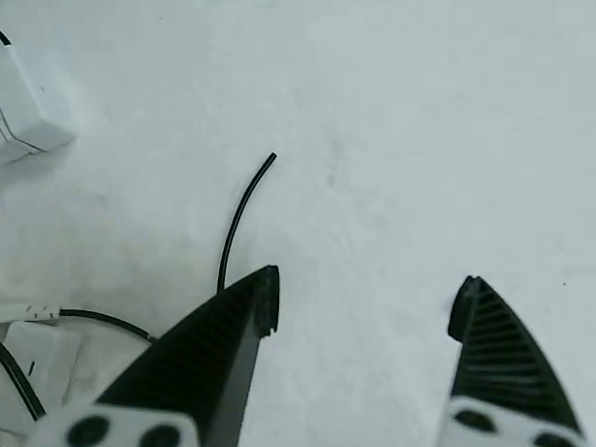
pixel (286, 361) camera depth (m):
0.220
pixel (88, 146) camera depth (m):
0.246
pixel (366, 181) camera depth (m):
0.232
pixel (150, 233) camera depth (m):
0.236
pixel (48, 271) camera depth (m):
0.237
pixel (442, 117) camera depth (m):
0.235
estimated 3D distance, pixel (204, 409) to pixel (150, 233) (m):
0.169
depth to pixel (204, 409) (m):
0.082
